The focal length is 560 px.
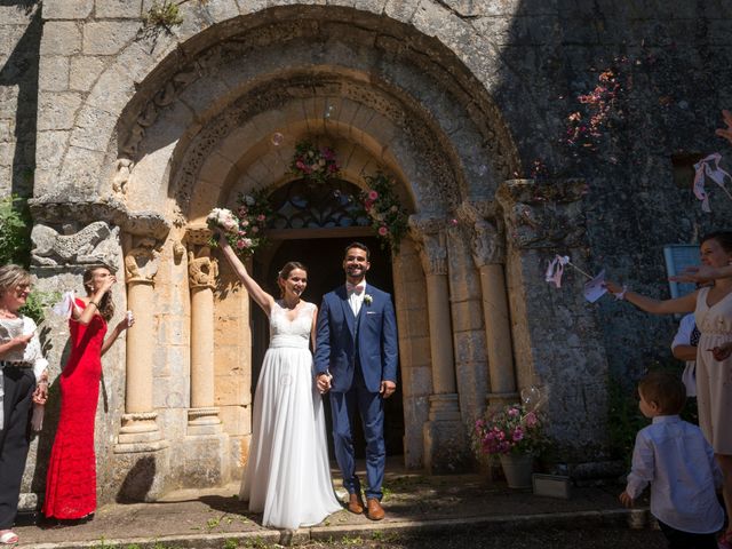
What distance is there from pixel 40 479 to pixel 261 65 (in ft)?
13.5

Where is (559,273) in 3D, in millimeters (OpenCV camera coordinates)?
(1225, -4, 3547)

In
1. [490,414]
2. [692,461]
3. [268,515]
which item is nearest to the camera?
[692,461]

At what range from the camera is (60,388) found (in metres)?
4.45

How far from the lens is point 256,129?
579 centimetres

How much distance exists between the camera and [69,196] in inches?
185

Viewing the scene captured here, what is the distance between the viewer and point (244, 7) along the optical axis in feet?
16.9

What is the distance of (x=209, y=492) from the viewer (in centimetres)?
488

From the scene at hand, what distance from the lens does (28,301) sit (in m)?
4.40

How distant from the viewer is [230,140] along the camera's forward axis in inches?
225

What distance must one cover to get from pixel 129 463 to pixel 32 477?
69 cm

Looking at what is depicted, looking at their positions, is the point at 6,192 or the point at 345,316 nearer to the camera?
the point at 345,316

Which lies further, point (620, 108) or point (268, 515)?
point (620, 108)

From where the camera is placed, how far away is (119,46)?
5.09m

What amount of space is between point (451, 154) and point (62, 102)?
11.7ft

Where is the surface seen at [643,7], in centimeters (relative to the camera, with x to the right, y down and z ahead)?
(302, -291, 611)

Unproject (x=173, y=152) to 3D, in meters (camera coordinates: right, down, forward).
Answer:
(-1.83, -1.16, 5.32)

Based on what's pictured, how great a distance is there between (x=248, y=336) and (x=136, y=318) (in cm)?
118

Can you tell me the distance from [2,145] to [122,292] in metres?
2.13

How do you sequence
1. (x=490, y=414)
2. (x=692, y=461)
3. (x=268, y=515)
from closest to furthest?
1. (x=692, y=461)
2. (x=268, y=515)
3. (x=490, y=414)

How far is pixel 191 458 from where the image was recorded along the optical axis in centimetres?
507

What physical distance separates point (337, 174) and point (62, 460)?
3.73 m

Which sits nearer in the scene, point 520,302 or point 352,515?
point 352,515
